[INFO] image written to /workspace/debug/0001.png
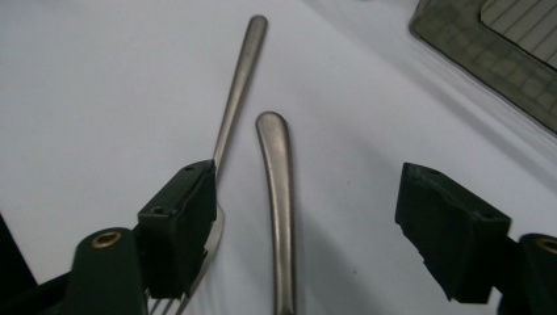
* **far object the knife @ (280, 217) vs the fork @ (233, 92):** the fork
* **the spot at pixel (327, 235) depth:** 146mm
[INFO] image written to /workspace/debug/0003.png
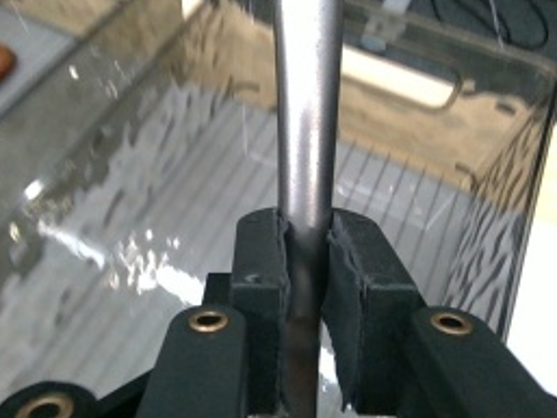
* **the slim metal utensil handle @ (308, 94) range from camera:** 80mm
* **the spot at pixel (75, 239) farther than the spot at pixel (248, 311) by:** 117mm
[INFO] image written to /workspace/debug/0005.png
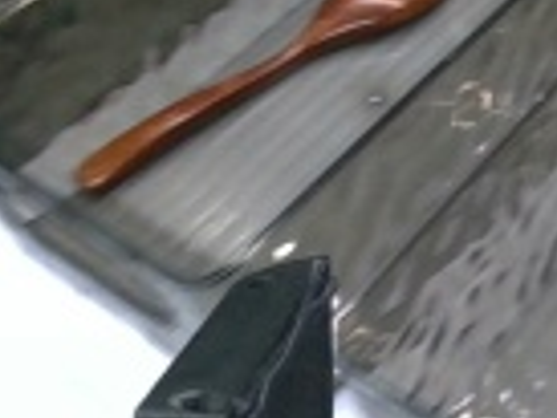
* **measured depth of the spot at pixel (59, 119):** 383mm
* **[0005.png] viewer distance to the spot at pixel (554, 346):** 259mm
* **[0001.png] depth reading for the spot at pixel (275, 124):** 168mm
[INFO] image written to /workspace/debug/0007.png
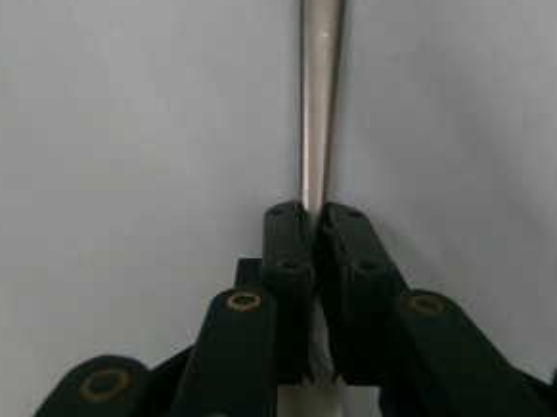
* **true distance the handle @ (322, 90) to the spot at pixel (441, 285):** 59mm
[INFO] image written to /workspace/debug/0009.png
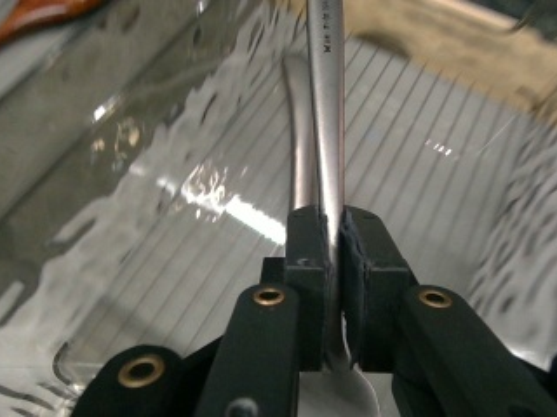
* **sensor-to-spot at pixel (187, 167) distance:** 194mm
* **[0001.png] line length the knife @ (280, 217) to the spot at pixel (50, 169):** 136mm
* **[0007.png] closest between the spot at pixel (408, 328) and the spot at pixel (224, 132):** the spot at pixel (408, 328)
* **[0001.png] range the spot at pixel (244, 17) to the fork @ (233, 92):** 63mm
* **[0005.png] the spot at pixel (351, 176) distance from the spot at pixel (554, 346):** 85mm
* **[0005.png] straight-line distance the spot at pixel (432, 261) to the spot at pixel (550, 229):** 63mm
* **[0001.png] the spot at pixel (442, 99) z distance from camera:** 173mm
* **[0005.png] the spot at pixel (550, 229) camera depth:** 263mm
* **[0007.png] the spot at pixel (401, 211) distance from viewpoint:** 108mm
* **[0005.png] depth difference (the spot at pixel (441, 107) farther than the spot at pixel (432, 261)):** 35mm
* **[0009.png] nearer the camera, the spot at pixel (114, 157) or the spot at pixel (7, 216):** the spot at pixel (7, 216)
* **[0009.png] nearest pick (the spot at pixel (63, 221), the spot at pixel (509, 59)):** the spot at pixel (63, 221)
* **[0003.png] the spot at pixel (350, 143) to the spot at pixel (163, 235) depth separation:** 38mm
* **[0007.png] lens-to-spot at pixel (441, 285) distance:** 109mm
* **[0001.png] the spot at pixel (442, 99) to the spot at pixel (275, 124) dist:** 103mm
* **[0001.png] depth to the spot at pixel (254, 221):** 150mm
